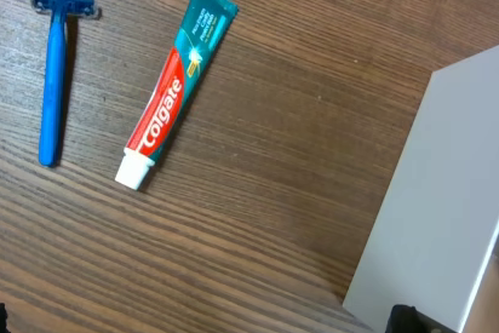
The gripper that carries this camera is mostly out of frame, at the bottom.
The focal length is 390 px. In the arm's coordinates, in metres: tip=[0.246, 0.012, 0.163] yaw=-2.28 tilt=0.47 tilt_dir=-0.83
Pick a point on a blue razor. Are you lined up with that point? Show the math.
Blue razor: pixel (66, 6)
Spot straight below the gripper: (181, 236)
Offset right in the picture ~ -0.076 m
Offset up in the picture ~ 0.151 m
Picture right, in the arm's axes = (cos(yaw), sin(yaw)) = (cos(-2.28), sin(-2.28)) = (-0.651, -0.759)
Picture up, in the arm's axes = (-sin(yaw), cos(yaw)) = (0.759, -0.651)
Move = offset right * picture right + offset up * picture up = -0.076 * (-0.651, -0.759) + 0.151 * (0.759, -0.651) = (0.164, -0.041) m
Target = tip + move = (0.246, 0.012) + (0.164, -0.041) = (0.410, -0.029) m
Length of the move = sqrt(0.164**2 + (-0.041)**2) = 0.169 m
Lined up (within 0.02 m)? 0.169 >= 0.02, so no
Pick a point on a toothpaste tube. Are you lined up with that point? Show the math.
Toothpaste tube: pixel (211, 12)
Spot straight below the gripper: (181, 236)
Offset right in the picture ~ 0.018 m
Offset up in the picture ~ 0.150 m
Picture right, in the arm's axes = (cos(yaw), sin(yaw)) = (cos(-2.28), sin(-2.28)) = (-0.651, -0.759)
Picture up, in the arm's axes = (-sin(yaw), cos(yaw)) = (0.759, -0.651)
Move = offset right * picture right + offset up * picture up = 0.018 * (-0.651, -0.759) + 0.150 * (0.759, -0.651) = (0.102, -0.111) m
Target = tip + move = (0.246, 0.012) + (0.102, -0.111) = (0.348, -0.099) m
Length of the move = sqrt(0.102**2 + (-0.111)**2) = 0.151 m
Lined up (within 0.02 m)? 0.151 >= 0.02, so no
